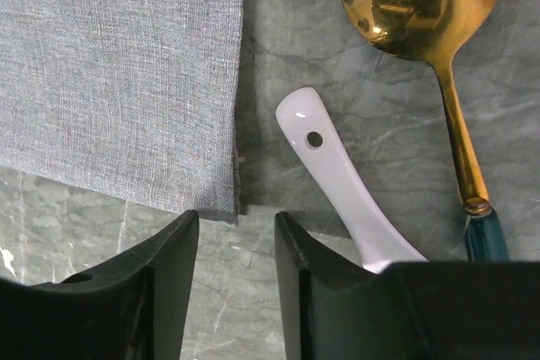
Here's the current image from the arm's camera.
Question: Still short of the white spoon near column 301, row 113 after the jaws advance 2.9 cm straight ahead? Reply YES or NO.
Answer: NO

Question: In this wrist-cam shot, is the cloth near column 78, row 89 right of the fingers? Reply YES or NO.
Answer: NO

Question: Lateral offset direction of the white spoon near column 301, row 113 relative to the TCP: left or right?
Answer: right

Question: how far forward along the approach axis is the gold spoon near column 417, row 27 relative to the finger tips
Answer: 0.8 cm

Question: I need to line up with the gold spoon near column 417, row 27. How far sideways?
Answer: right: 5.2 cm

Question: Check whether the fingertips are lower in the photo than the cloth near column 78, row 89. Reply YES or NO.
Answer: YES

